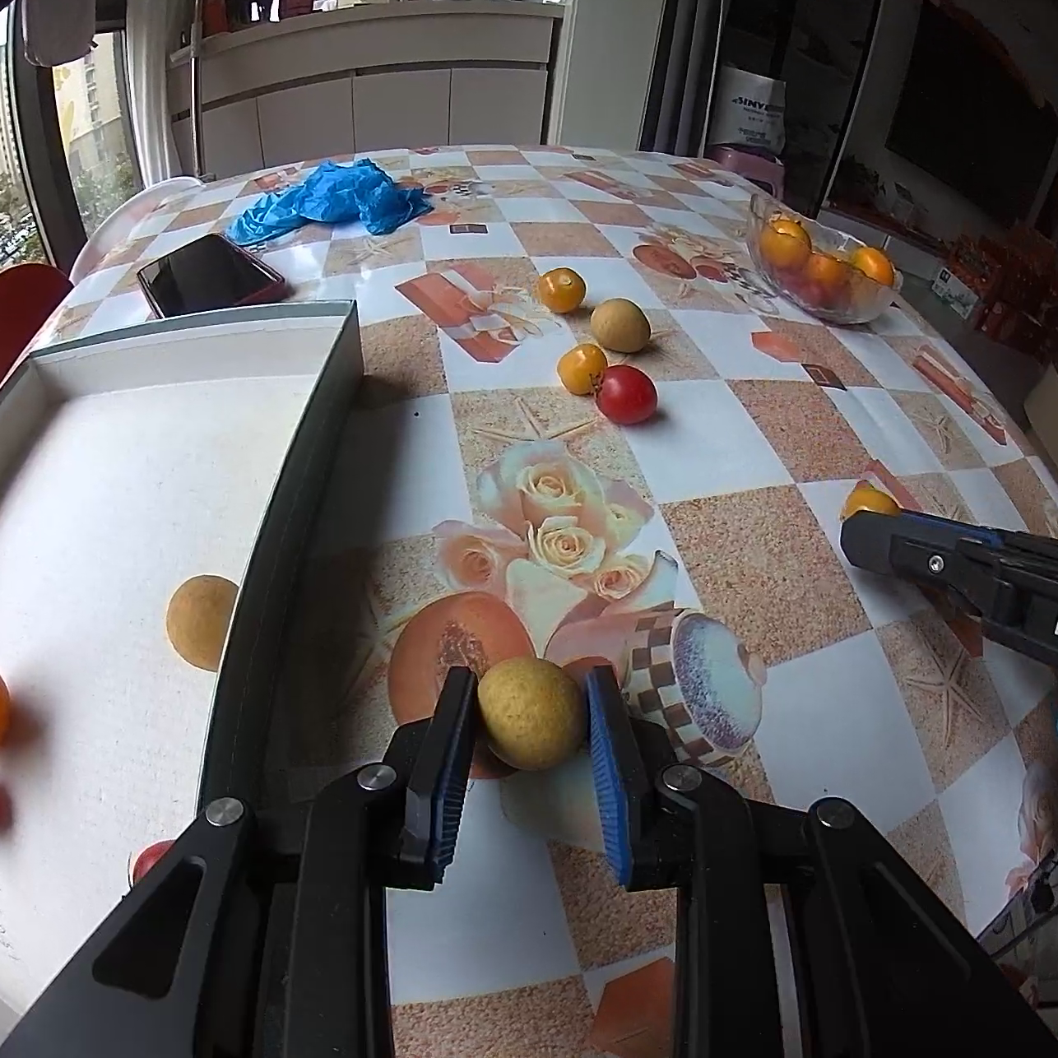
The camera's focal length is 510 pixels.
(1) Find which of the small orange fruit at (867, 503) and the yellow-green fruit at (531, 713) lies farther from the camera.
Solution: The small orange fruit.
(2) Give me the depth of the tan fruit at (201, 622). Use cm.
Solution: 11 centimeters.
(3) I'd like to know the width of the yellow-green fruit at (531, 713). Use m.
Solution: 0.02 meters.
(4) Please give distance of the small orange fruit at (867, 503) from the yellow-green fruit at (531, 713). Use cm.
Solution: 14 centimeters.
